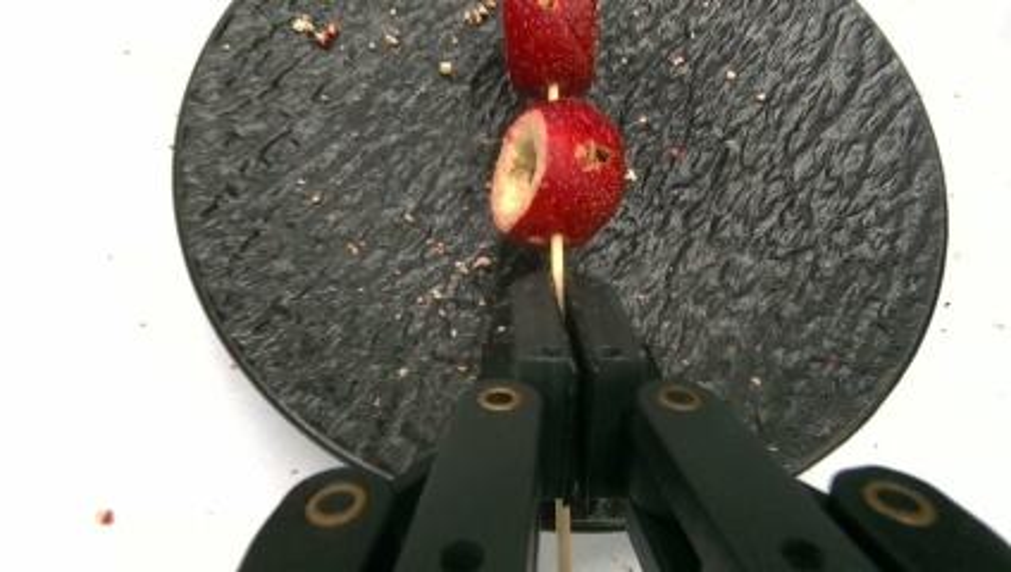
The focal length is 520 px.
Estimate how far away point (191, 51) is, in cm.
17.1
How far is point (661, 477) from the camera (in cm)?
6.4
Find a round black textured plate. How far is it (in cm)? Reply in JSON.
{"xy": [766, 253], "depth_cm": 14.3}
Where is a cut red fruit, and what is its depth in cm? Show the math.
Position in the image: (559, 168)
Edge pixels: (557, 101), (557, 232)
Apparent span = 232 - 101 = 131 px
Actual span: about 2.5 cm
Depth = focal length * actual span / apparent span = 520 * 2.5 / 131 = 9.9 cm
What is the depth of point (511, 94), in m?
0.16
